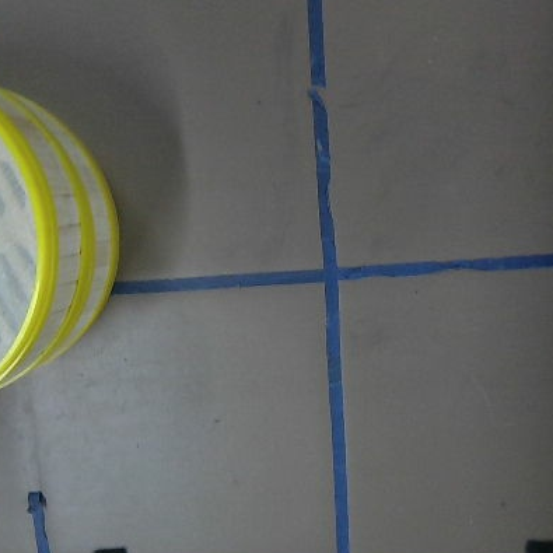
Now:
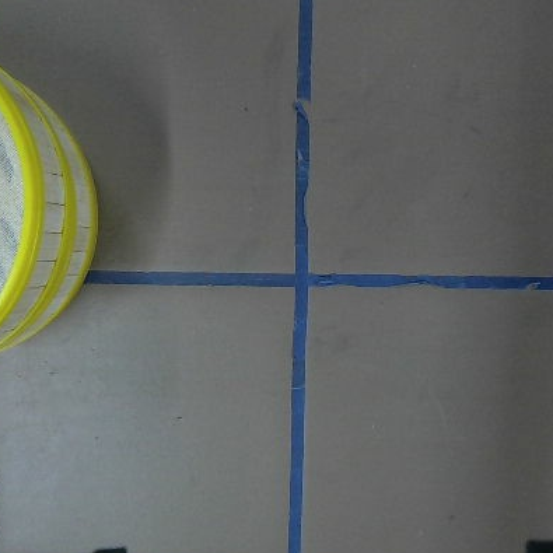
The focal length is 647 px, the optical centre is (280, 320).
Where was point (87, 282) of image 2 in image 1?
[114, 293]
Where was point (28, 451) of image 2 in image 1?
[73, 462]
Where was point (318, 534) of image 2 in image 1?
[366, 528]
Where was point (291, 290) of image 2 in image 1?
[321, 286]
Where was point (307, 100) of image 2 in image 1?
[322, 86]
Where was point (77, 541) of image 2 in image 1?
[129, 545]
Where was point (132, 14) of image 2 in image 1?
[133, 13]
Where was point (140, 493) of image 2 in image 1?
[186, 497]
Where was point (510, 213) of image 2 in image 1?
[548, 186]
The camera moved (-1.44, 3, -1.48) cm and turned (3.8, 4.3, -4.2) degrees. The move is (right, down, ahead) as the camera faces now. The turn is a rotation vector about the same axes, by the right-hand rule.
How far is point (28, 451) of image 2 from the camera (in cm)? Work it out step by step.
Same point in image 1: (73, 462)
Lens distortion: small
Corrected for the turn = (73, 462) rotated by (-3.8, -4.3, 4.2) degrees = (2, 494)
Shift in y = 494 - 451 = 43 px
Pixels from centre = 494 - 320 = 174 px
Depth = (focal length * move down - pixels from centre * move ahead) / shift = (647 * 3 - 174 * (-1.48)) / 43 = (1941 - (-257.52)) / 43 = 2198.52 / 43 = 51.1 cm
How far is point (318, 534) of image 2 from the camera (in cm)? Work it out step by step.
Same point in image 1: (366, 528)
Lens distortion: small
Corrected for the turn = (366, 528) rotated by (-3.8, -4.3, 4.2) degrees = (301, 579)
Shift in y = 579 - 534 = 45 px
Pixels from centre = 579 - 320 = 259 px
Depth = (focal length * move down - pixels from centre * move ahead) / shift = (647 * 3 - 259 * (-1.48)) / 45 = (1941 - (-383.32)) / 45 = 2324.32 / 45 = 51.7 cm
